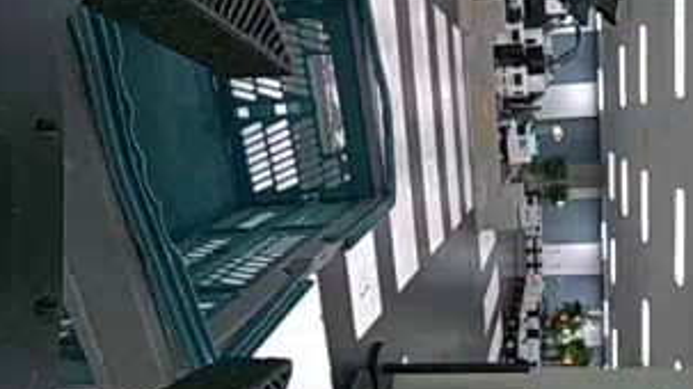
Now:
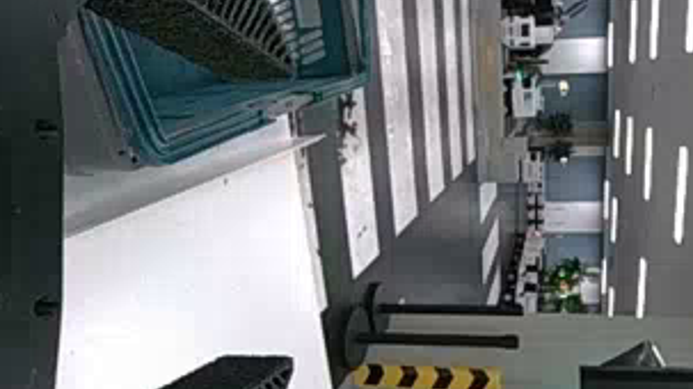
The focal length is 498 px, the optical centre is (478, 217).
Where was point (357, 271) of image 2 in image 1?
[361, 332]
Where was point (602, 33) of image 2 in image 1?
[592, 78]
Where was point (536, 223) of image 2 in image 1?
[535, 266]
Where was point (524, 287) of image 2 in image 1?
[527, 333]
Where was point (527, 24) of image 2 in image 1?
[519, 73]
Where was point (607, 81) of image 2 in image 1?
[599, 124]
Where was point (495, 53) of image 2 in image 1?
[490, 104]
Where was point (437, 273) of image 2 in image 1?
[440, 326]
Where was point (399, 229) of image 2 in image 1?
[401, 285]
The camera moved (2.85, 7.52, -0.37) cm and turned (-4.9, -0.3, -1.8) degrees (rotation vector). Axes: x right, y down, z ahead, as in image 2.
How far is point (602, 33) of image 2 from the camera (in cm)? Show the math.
In image 1: (592, 78)
Lens distortion: small
Corrected for the turn = (592, 78) rotated by (4.9, 0.3, 1.8) degrees = (603, 35)
Disparity in y = 35 - 33 = 2 px, too small to triangulate
Depth by eye ~ 1188.8 cm
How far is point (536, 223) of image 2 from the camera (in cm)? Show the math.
In image 1: (535, 266)
Lens distortion: small
Corrected for the turn = (535, 266) rotated by (4.9, 0.3, 1.8) degrees = (536, 225)
Disparity in y = 225 - 223 = 2 px, too small to triangulate
Depth by eye ~ 1302.2 cm
